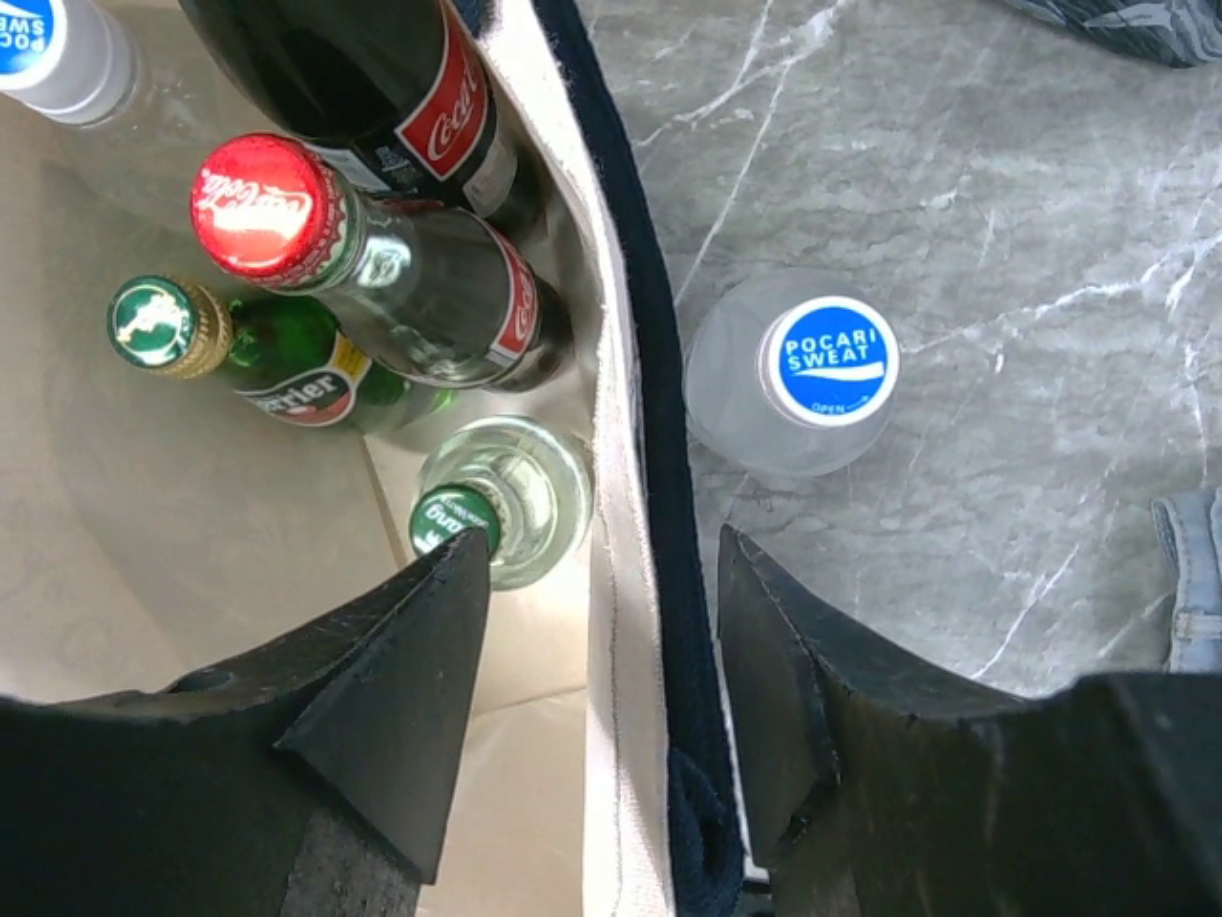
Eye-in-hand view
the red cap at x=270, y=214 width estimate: 28 mm
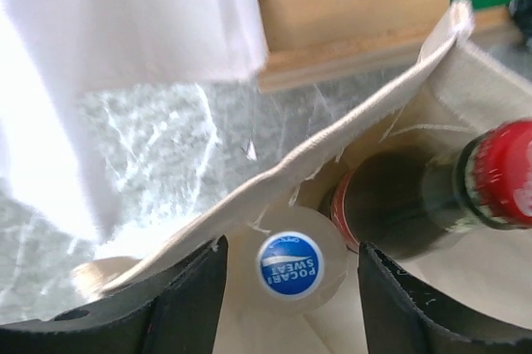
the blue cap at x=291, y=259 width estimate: 29 mm
